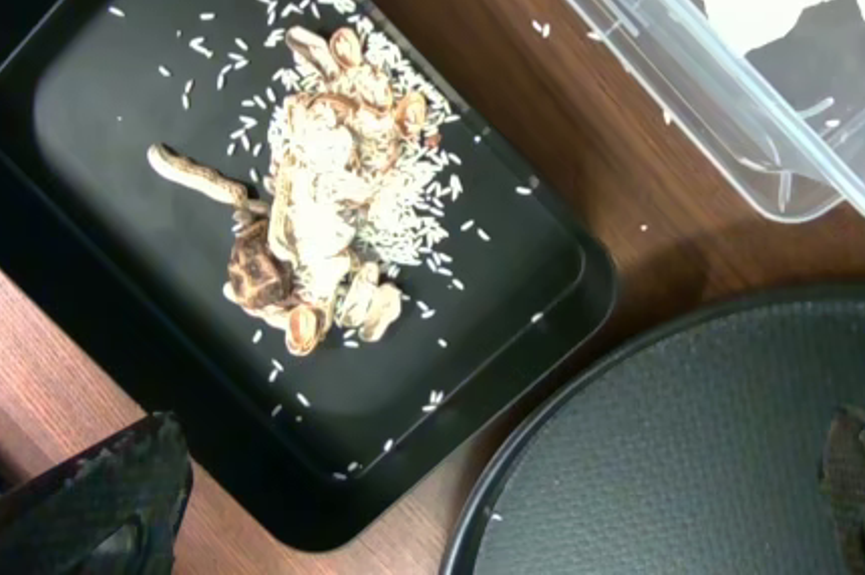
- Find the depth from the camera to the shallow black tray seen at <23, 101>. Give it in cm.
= 29.2
